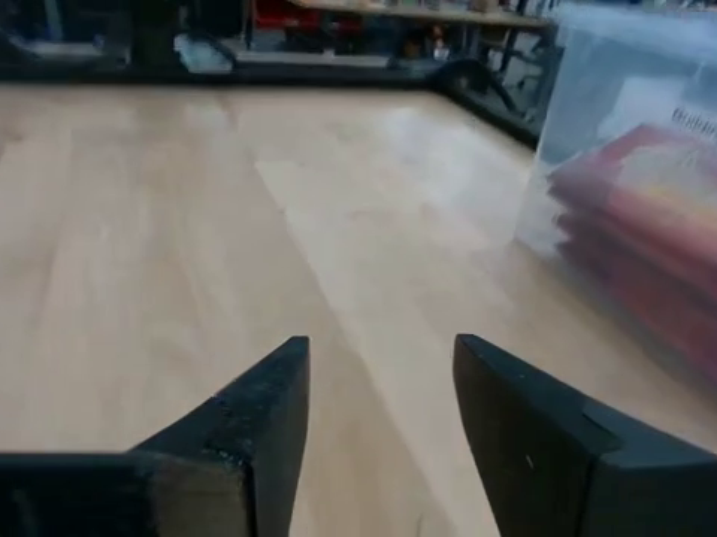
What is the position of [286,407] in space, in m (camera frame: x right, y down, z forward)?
(-0.012, 0.022, 0.077)

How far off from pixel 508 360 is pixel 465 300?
192mm

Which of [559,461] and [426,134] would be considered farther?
[426,134]

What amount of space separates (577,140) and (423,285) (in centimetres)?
12.4

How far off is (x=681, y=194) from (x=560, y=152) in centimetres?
8.0

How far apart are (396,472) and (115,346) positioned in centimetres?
13.4

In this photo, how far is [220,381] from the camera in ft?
0.673

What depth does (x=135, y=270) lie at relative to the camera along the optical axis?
25.7 centimetres

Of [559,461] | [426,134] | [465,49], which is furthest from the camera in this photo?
[465,49]

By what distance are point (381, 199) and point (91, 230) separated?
7.97 inches

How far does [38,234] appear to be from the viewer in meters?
0.270

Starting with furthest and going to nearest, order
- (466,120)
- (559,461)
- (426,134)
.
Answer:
(466,120) > (426,134) > (559,461)

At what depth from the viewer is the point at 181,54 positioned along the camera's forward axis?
0.547m

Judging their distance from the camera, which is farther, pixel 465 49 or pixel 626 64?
pixel 465 49

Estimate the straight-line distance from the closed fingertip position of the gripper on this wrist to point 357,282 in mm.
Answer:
170

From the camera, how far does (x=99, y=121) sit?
424 millimetres

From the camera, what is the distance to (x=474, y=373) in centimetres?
9.4

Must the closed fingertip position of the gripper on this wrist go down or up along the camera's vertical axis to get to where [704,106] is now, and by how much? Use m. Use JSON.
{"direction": "up", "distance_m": 0.091}

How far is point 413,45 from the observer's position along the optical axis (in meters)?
2.960

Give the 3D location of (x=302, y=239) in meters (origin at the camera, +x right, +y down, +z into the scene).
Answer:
(-0.036, -0.019, 0.308)

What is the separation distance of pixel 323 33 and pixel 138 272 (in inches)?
117.56

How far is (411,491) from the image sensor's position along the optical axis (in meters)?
0.177

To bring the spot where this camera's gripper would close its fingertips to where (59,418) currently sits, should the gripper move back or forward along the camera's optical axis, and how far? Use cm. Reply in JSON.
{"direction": "forward", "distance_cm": 6.8}

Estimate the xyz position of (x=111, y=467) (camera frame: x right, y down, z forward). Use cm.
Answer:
(-1.8, 1.4, 3.4)

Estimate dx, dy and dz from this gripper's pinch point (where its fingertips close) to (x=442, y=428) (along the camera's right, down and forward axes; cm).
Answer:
(3.0, 4.8, 9.4)

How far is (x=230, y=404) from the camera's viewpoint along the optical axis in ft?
0.229

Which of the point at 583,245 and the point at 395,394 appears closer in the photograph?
the point at 395,394
